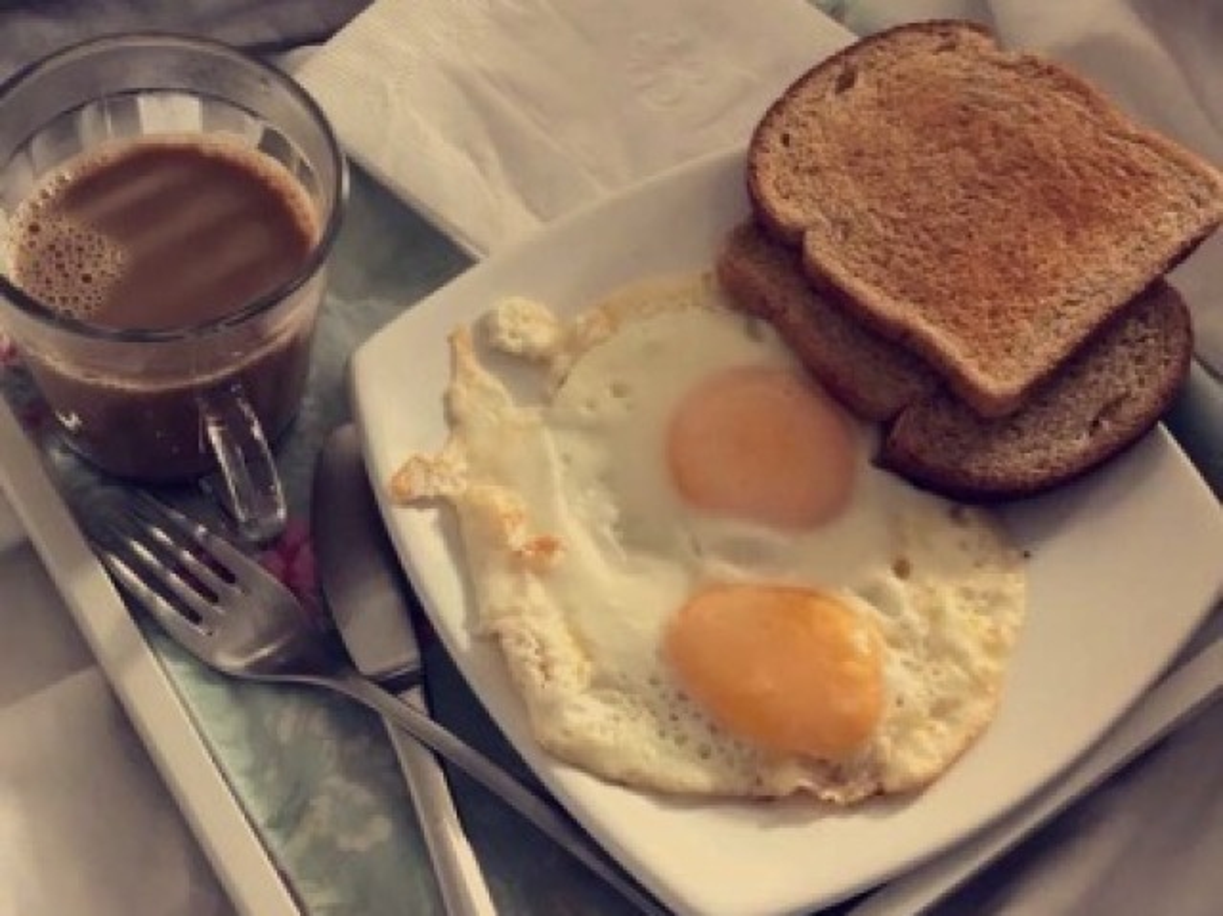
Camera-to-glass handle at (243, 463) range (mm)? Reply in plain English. I'd say 706 mm.
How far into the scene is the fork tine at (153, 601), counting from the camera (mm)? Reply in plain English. The depth is 698 mm.
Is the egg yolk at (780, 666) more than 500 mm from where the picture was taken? yep
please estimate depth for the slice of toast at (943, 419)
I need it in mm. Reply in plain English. Roughly 724 mm from the viewpoint.
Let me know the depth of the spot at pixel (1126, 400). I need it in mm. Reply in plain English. Close to 733 mm.
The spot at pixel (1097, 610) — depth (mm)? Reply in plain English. About 709 mm.
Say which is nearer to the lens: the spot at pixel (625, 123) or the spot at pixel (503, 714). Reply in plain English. The nearer one is the spot at pixel (503, 714).
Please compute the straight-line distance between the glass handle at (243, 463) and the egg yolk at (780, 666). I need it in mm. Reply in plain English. I'd say 135 mm.
